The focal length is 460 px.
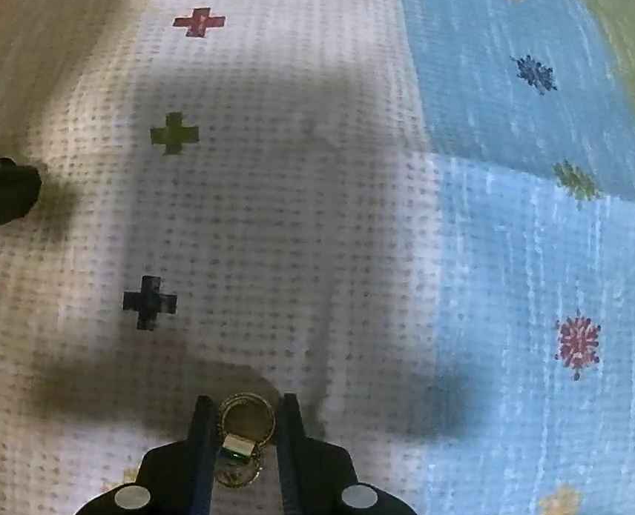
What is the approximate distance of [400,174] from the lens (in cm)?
14.4

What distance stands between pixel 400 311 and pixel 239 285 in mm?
47

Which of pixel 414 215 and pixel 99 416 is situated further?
pixel 414 215

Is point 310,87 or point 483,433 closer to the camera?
point 483,433

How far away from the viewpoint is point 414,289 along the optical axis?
0.438 feet

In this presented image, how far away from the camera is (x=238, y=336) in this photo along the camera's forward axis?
124mm

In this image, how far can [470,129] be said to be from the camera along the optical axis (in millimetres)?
156

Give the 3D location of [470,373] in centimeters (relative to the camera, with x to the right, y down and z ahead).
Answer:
(4.7, 3.4, 12.8)

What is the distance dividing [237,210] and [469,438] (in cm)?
9.8

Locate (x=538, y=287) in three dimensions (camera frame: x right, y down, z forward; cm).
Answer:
(7.5, 0.8, 14.0)

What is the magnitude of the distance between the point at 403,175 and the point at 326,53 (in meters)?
0.057

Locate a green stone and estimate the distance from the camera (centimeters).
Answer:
(236, 448), 11.4 centimeters

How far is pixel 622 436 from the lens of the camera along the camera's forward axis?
0.130 meters

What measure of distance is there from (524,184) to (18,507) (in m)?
0.198

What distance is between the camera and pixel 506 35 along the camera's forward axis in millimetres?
181

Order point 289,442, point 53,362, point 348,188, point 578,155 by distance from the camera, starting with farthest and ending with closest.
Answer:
point 578,155 → point 348,188 → point 53,362 → point 289,442

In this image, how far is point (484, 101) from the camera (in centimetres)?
16.2

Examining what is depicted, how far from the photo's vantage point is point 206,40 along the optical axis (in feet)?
0.515
